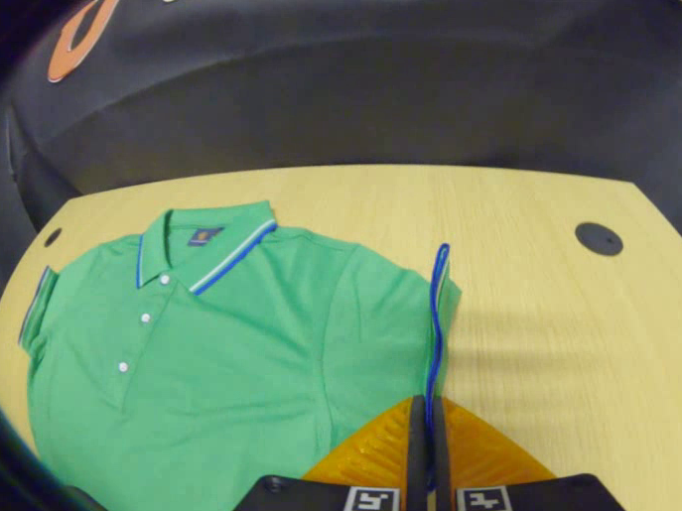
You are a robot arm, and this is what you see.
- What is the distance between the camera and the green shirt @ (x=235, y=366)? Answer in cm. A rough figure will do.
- ~20 centimeters
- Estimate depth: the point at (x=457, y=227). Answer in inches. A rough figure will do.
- ~11 inches
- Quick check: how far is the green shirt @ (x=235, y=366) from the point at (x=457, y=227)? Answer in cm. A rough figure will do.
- ~23 centimeters
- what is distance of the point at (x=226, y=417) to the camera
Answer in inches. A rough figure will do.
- ~6 inches
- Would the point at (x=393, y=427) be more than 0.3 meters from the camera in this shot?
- No
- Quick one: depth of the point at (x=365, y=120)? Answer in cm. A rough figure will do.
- ~35 centimeters
